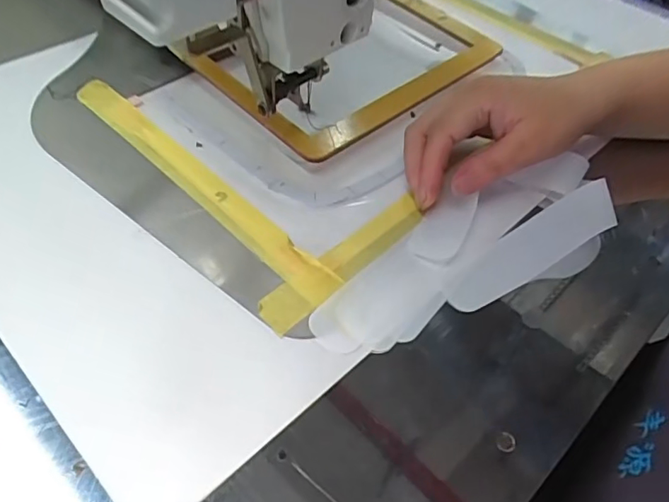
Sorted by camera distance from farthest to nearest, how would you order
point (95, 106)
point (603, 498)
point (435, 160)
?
point (95, 106)
point (435, 160)
point (603, 498)

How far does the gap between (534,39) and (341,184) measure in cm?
26.1

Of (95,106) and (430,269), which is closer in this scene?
(430,269)

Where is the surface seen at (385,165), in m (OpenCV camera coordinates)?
(0.035, -0.058, 0.369)

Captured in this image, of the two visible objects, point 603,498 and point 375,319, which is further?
point 375,319

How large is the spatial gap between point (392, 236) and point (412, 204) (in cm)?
3.1

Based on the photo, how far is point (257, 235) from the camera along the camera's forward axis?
0.324 meters

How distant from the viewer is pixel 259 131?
0.370m

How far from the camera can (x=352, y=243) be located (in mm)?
325

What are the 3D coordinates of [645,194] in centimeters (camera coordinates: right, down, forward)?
(24.0, -4.3, 42.0)

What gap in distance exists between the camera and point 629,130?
0.382 meters

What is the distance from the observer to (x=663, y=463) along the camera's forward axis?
22.2cm

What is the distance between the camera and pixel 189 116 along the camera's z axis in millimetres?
383

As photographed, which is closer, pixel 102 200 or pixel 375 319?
pixel 375 319

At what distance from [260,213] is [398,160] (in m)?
0.107

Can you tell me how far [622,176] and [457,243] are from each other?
0.170 m

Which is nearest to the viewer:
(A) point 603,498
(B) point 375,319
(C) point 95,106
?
(A) point 603,498

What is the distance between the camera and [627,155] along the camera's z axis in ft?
1.300

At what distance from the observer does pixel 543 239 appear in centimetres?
32.6

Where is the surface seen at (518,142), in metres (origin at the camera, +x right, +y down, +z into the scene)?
(0.110, -0.065, 0.326)

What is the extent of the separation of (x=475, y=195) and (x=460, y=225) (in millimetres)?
20

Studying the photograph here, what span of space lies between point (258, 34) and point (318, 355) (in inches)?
6.61

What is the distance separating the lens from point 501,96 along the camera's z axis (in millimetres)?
326
